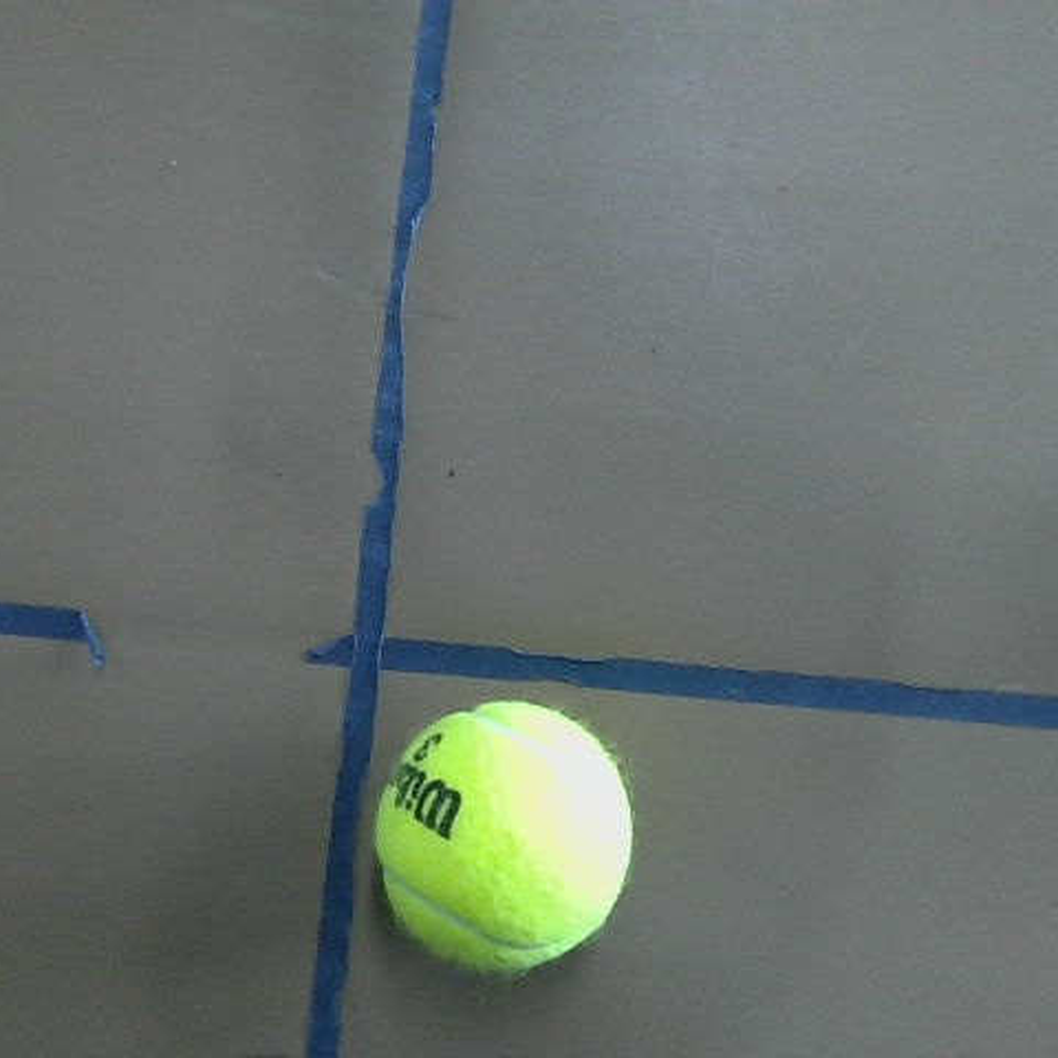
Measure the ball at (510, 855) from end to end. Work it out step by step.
Actual span ≈ 6.4 cm
Edge pixels: (463, 713), (545, 960)
Apparent span = √((545 − 463)² + (960 − 713)²) = 260 px
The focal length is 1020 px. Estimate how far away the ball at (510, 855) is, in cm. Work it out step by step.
Distance from the camera = focal length × actual span ÷ apparent span = 1020 × 6.4 ÷ 260 = 25.1 cm
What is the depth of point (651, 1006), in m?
0.30
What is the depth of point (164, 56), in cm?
33.8
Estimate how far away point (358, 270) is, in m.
0.33
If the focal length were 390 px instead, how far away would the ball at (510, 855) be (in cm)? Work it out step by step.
Distance from the camera = focal length × actual span ÷ apparent span = 390 × 6.4 ÷ 260 = 9.6 cm
